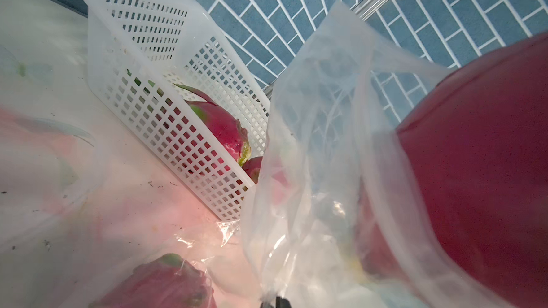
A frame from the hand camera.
- If the arm reached for the image centre instead of the white basket at 155,39, which way would it be off from the white basket at 155,39, right or left?
= right
- If the dragon fruit at 224,126 were removed, would the number of items to the right of the gripper, from the camera's view, go down?
= no
- For a grab at the centre of this view, which way should the robot correct to get the white basket at 155,39, left or right?
= left
